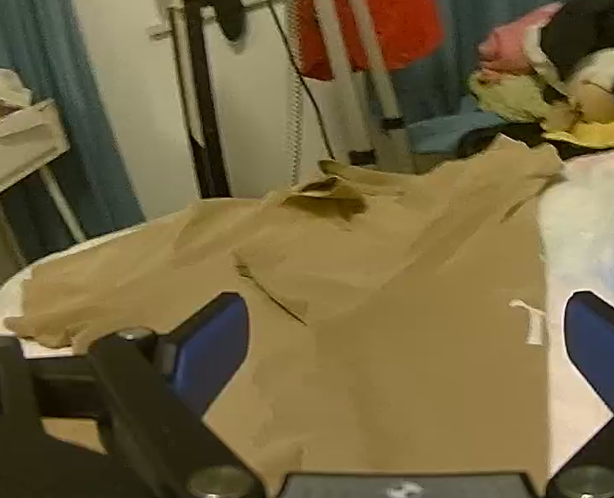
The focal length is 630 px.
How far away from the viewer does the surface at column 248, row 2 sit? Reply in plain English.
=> Somewhere near 162 cm.
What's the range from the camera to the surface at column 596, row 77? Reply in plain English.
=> It's about 102 cm away.
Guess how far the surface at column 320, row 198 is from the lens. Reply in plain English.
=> I'd say 60 cm.
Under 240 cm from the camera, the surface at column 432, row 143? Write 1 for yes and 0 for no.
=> 1
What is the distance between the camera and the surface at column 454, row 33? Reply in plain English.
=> Its depth is about 142 cm.
